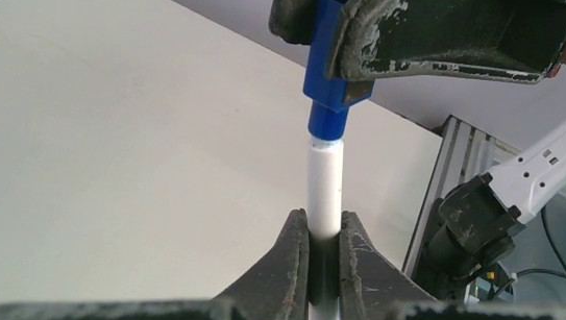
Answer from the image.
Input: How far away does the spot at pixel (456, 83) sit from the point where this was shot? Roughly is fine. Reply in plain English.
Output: From where the picture was taken, the spot at pixel (456, 83) is about 75 cm away.
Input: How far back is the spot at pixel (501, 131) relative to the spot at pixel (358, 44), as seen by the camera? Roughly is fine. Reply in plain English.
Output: The difference in camera distance, the spot at pixel (501, 131) minus the spot at pixel (358, 44), is 68 cm.
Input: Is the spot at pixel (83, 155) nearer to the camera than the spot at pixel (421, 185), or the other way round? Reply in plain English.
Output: Measured from the camera, the closer of the spot at pixel (421, 185) and the spot at pixel (83, 155) is the spot at pixel (83, 155).
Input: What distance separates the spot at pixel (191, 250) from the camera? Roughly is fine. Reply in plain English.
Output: The range from the camera to the spot at pixel (191, 250) is 52 cm.
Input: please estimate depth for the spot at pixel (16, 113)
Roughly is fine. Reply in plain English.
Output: From where the picture was taken, the spot at pixel (16, 113) is about 59 cm away.
